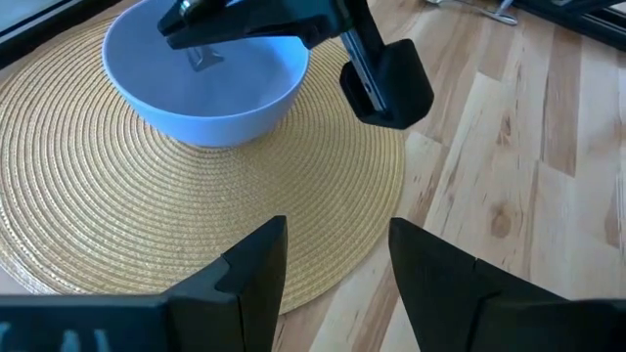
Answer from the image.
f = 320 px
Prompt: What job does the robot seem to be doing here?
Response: Another black gripper seems to be placing something into, or taking it out of, a pale blue bowl on a placemat.

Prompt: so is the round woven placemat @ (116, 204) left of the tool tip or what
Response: Yep

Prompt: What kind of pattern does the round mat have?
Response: Woven concentric rings.

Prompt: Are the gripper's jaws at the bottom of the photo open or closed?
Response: They're open.

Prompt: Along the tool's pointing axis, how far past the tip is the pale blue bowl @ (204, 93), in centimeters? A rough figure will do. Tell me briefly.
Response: It's 21 centimeters.

